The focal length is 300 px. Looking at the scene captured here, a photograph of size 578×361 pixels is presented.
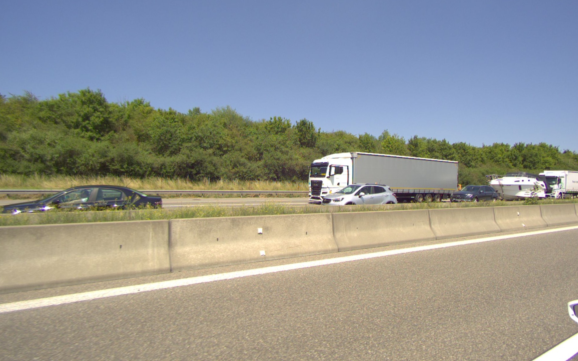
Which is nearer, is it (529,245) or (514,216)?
(529,245)

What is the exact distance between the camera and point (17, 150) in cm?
2855

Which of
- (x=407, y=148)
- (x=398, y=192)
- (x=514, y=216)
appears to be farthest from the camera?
(x=407, y=148)

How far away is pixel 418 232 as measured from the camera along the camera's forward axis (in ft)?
27.0

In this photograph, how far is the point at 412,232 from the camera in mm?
8054

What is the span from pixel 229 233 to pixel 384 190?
1159cm

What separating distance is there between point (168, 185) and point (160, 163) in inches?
183

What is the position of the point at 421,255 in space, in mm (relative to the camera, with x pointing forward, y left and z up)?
(6261, -2749, -1502)

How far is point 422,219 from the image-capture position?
28.1 feet

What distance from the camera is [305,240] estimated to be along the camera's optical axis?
21.2ft

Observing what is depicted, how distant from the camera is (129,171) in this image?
32518mm

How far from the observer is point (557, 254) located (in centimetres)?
655

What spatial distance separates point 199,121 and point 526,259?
43817 millimetres

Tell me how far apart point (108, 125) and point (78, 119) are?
3012 mm

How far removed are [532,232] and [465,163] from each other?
6975 centimetres

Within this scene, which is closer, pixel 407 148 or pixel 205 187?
pixel 205 187

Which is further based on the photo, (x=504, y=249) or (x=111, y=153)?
(x=111, y=153)

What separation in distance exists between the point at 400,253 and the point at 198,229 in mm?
4216

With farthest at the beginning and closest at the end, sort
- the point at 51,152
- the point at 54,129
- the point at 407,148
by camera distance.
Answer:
the point at 407,148 > the point at 54,129 > the point at 51,152

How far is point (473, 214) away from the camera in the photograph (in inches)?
386

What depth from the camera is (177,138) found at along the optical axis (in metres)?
37.5

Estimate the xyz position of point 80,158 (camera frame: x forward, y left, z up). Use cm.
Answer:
(3056, 2106, 218)

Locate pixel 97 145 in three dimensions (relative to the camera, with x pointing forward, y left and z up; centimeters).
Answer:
(3132, 1984, 350)
